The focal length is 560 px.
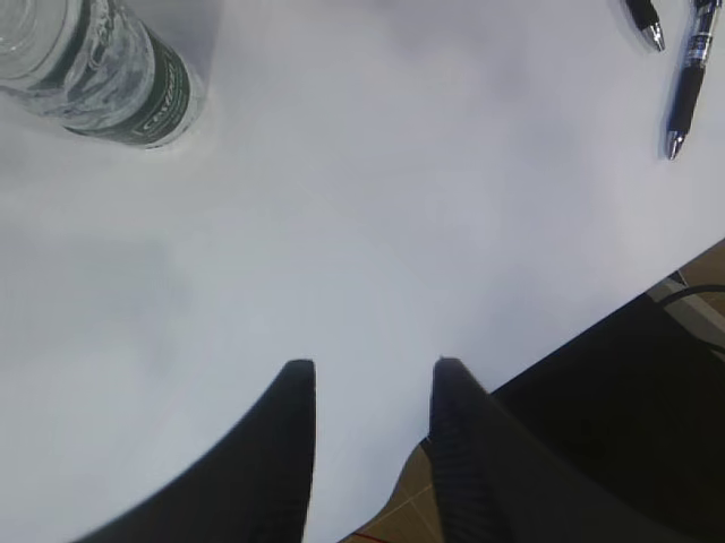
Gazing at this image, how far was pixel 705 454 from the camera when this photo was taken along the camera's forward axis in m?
0.525

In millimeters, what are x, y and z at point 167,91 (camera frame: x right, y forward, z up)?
(-95, 272, 78)

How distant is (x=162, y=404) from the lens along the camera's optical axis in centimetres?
34.9

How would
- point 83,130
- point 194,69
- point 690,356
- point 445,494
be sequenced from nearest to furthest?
point 445,494, point 83,130, point 194,69, point 690,356

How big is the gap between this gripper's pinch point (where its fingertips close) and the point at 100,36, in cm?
17.8

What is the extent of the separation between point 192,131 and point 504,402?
0.259m

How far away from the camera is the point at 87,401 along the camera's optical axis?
1.140 feet

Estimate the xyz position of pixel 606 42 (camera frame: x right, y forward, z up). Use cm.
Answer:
(14.6, 33.8, 12.6)

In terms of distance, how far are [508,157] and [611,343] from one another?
34.8 cm

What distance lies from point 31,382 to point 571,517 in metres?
0.364

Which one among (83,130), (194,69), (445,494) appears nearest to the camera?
(445,494)

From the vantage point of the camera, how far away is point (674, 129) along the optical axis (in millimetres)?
336

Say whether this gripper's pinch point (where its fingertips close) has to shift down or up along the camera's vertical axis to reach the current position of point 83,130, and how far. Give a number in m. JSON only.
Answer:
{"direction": "up", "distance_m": 0.087}

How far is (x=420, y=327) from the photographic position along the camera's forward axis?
0.349m

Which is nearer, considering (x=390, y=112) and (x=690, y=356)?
(x=390, y=112)

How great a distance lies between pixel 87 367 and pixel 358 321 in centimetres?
16.8

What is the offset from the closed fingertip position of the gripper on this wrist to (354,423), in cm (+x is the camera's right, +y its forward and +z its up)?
(-0.8, 23.3, -7.7)

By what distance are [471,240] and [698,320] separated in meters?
0.562

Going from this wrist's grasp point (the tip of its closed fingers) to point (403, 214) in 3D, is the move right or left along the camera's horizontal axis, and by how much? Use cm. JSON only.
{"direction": "right", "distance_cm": 2.3}

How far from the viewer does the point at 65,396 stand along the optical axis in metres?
0.347

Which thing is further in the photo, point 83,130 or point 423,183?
point 423,183

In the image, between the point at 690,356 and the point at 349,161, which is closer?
the point at 349,161

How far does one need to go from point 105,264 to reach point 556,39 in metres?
0.303

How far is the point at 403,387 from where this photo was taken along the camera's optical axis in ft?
1.155

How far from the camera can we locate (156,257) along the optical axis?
0.341 meters

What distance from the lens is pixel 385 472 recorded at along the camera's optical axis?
0.356 m

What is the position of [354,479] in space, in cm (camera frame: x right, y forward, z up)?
(-0.6, 35.6, -14.4)
